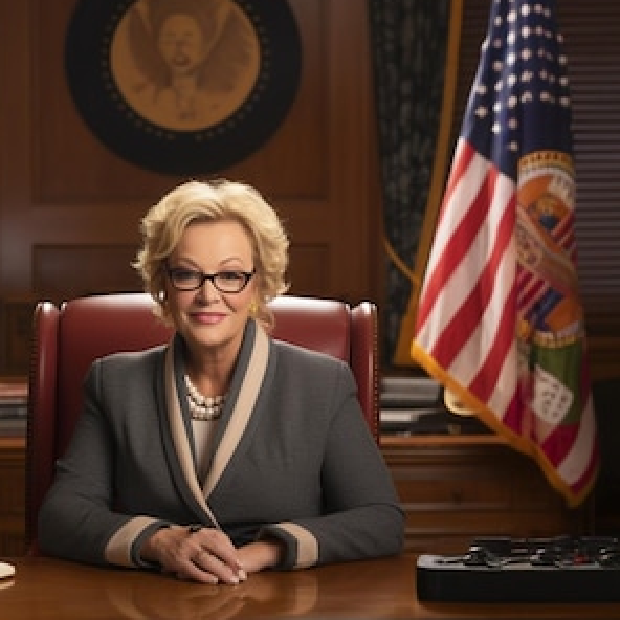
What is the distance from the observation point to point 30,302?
6.82 metres

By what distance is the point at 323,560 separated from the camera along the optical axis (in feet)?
8.95

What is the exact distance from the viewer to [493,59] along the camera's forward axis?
18.9ft

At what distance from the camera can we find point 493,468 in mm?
5199

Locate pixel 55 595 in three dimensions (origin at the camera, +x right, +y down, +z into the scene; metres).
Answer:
(-0.34, 0.39, 2.41)

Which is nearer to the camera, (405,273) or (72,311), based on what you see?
(72,311)

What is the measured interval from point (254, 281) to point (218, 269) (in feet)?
0.35

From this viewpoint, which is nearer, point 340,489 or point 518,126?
point 340,489

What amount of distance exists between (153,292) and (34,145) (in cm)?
397

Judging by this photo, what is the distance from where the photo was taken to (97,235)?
6886 mm

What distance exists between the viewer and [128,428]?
2949 mm

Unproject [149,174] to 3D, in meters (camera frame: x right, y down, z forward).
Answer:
(-0.62, -0.52, 6.93)

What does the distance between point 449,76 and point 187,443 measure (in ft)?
13.7

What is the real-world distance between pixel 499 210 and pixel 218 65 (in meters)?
1.82

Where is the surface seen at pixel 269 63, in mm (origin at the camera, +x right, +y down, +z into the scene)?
(-158, -944, 6967)

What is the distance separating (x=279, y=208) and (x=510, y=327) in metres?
1.77

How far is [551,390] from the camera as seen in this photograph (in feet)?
17.6

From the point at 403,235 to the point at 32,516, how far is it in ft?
12.1

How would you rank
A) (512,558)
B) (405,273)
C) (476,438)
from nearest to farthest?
1. (512,558)
2. (476,438)
3. (405,273)

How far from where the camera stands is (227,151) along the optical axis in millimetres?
6961

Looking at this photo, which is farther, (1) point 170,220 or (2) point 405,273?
(2) point 405,273

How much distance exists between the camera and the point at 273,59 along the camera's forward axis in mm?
6968

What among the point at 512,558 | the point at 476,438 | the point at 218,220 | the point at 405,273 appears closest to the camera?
the point at 512,558
